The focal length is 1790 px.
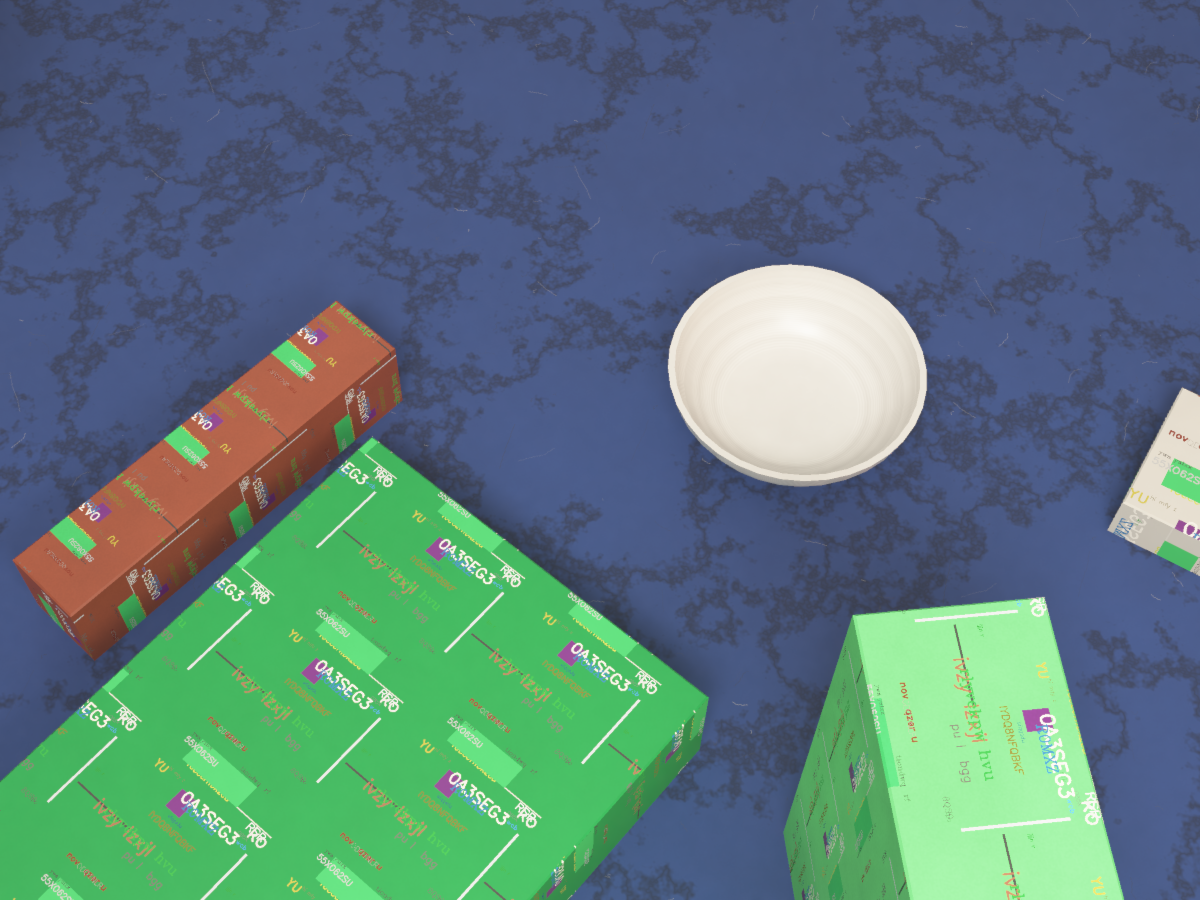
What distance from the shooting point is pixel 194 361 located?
84.5 cm

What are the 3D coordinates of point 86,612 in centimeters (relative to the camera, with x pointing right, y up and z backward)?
(-21.1, -6.7, -73.5)

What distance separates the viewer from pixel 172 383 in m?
0.839

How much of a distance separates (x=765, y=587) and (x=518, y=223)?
0.231m

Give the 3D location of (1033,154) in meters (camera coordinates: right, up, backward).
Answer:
(0.223, 0.152, -0.919)

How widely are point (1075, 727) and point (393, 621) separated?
0.944ft

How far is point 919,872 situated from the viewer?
51.3cm

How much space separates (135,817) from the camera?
2.205 ft

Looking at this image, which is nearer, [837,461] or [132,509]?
[132,509]

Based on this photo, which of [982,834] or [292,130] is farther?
[292,130]

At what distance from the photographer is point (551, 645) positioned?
0.711 meters

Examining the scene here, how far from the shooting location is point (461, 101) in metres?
0.931

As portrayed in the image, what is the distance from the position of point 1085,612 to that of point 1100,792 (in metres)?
0.083

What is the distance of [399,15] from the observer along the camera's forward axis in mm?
962

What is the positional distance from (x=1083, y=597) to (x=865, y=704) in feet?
0.904

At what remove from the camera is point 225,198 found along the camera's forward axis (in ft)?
2.939

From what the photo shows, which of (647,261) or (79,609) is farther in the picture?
(647,261)
